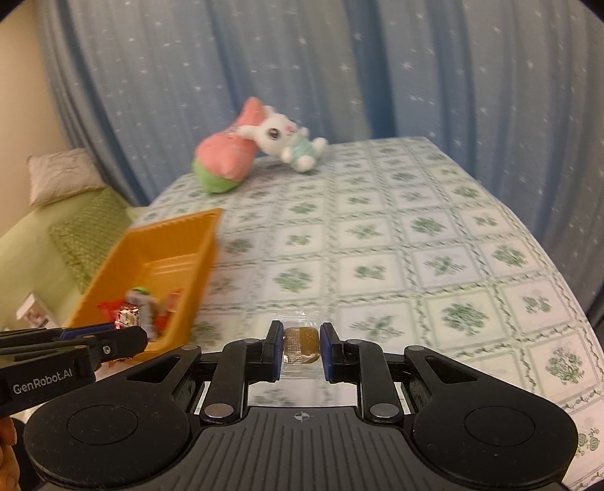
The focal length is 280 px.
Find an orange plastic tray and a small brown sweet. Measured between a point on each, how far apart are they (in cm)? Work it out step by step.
Orange plastic tray: pixel (166, 256), depth ≈ 47.3 cm
Small brown sweet: pixel (301, 346), depth ≈ 12.8 cm
Offset across the image ≈ 24.8 cm
Depth offset = 47.3 - 12.8 = 34.5 cm
Straight-line distance = √(offset across the image² + depth offset²) = √(24.8² + 34.5²) = 42.5 cm
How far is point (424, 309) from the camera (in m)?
0.29
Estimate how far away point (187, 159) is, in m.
1.09
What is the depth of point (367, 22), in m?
0.58
